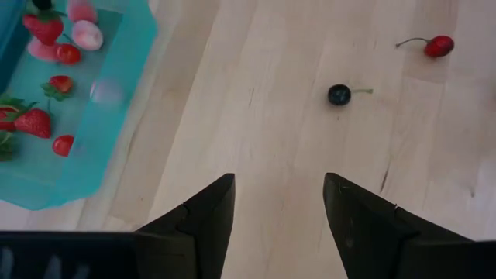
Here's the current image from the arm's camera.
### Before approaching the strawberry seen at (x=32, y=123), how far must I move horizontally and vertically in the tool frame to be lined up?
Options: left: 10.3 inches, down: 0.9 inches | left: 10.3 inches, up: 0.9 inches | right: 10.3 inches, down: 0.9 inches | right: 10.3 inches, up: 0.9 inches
left: 10.3 inches, down: 0.9 inches

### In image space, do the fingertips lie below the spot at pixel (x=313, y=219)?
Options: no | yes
no

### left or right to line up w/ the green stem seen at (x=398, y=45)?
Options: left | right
right

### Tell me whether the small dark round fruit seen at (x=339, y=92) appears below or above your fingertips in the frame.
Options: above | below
above

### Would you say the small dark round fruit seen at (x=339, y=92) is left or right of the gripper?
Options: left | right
right

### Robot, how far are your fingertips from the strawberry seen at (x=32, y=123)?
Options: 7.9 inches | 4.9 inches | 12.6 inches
12.6 inches

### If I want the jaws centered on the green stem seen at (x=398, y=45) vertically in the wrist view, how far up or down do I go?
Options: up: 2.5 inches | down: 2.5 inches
up: 2.5 inches

